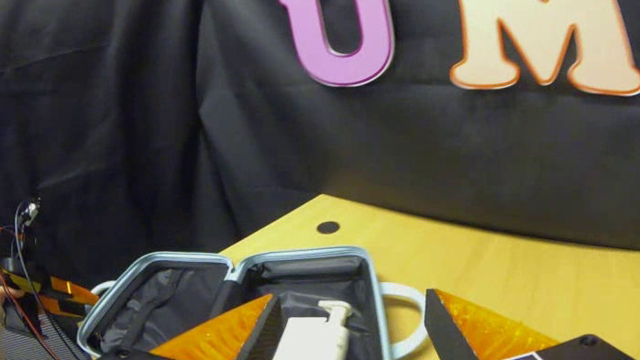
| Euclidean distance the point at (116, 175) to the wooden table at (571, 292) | 1243 mm |
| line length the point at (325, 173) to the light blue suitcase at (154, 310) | 558 mm |
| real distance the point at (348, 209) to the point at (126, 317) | 595 mm |
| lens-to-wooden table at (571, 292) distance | 321 mm |
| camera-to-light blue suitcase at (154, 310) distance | 396 mm |
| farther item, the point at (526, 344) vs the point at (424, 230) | The point at (424, 230) |
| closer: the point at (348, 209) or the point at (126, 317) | The point at (126, 317) |
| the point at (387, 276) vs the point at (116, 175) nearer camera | The point at (387, 276) |
